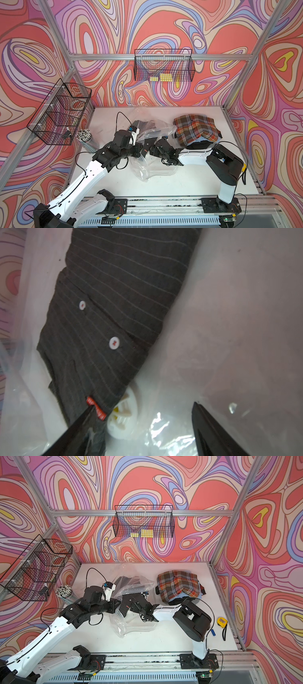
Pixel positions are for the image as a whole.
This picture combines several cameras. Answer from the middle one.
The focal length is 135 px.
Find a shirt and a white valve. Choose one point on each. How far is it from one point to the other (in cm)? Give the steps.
Shirt: pixel (119, 297), depth ≈ 14.9 cm
White valve: pixel (121, 414), depth ≈ 14.3 cm
Gap across the image ≈ 11.7 cm
Depth gap = 14.9 - 14.3 = 0.6 cm
Distance = √(gap across the image² + depth gap²) = √(11.7² + 0.6²) = 11.7 cm
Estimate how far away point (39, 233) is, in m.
0.388
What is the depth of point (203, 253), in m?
0.119
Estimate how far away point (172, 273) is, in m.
0.120
